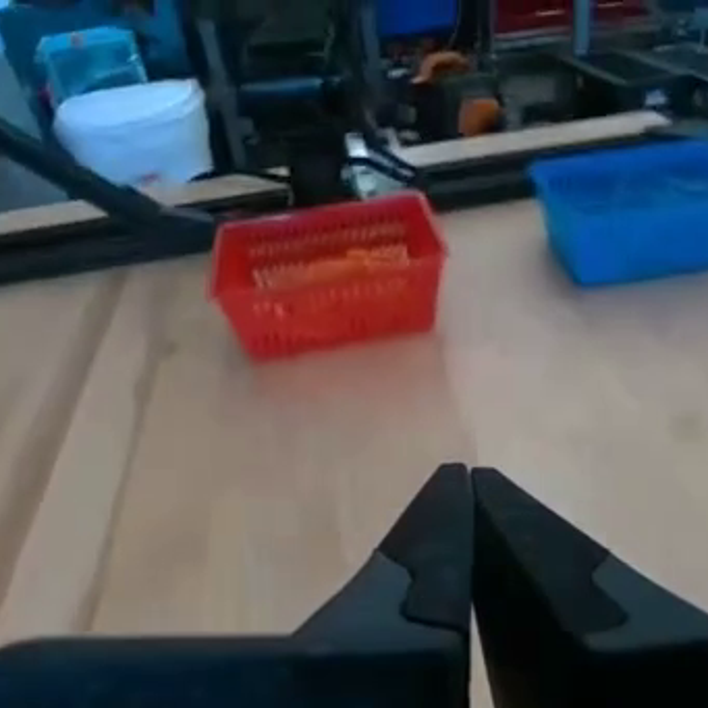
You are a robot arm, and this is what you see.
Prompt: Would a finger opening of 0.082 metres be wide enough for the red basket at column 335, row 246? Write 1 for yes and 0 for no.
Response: 0

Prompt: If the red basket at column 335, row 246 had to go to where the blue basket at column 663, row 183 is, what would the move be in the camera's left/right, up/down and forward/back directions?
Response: 0.26 metres to the right, then 0.05 metres up, then 0.02 metres forward

